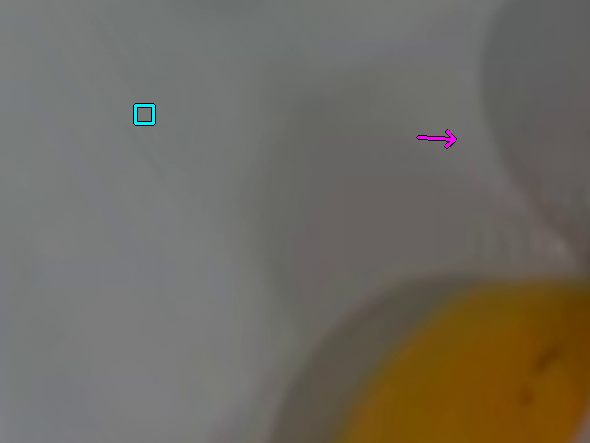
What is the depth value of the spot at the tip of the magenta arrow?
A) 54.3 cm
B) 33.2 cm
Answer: B
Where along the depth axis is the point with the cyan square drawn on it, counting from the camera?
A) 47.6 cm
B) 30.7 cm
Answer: B
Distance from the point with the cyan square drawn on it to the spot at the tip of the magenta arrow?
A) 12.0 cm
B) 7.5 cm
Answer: B
